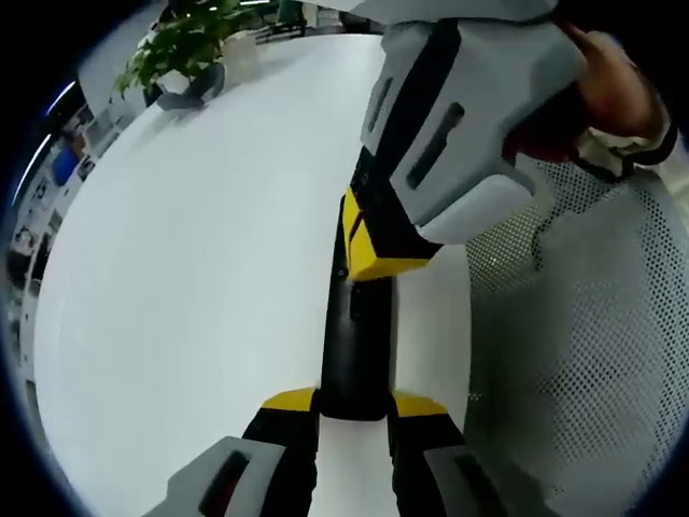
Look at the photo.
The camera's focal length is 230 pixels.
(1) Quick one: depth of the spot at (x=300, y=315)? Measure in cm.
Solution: 14.5 cm
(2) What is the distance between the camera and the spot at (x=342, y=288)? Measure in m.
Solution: 0.141 m
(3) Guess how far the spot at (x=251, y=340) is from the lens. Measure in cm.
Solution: 13.8 cm
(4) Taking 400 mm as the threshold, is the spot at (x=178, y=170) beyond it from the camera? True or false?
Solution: false
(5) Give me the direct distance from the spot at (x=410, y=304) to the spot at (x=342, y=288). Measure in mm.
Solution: 47 mm
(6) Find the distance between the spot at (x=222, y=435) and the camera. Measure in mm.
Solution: 110 mm
